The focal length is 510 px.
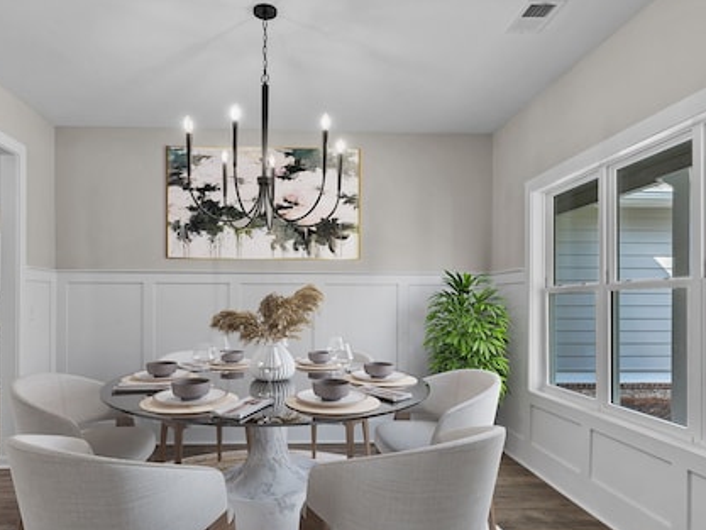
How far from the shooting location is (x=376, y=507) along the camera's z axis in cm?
145

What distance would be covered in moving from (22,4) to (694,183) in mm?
3170

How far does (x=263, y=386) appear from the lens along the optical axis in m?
2.21

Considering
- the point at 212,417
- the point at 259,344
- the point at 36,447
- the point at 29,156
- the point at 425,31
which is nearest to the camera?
the point at 36,447

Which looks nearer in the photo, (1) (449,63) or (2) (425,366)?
(1) (449,63)

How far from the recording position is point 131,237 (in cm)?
408

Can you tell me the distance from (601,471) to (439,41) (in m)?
2.47

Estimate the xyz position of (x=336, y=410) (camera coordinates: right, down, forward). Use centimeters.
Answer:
(-7, 52, 182)

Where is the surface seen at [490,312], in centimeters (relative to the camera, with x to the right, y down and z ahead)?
(99, 36, 389)

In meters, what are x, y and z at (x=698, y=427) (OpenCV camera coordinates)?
(1.48, 0.71, 2.36)

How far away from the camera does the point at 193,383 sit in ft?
6.12

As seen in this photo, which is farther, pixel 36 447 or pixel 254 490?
pixel 254 490

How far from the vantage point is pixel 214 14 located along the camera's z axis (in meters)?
2.49

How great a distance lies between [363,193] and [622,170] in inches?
75.2

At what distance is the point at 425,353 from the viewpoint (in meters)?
4.32

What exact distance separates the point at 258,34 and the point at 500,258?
258 centimetres

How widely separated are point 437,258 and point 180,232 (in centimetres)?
215

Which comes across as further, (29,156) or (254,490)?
(29,156)

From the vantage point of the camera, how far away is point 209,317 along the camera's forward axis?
4.11m

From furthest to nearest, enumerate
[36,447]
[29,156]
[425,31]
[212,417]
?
[29,156] > [425,31] > [212,417] > [36,447]

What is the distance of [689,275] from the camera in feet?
8.06

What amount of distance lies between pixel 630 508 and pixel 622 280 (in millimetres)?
1175

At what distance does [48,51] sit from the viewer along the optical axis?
9.19ft
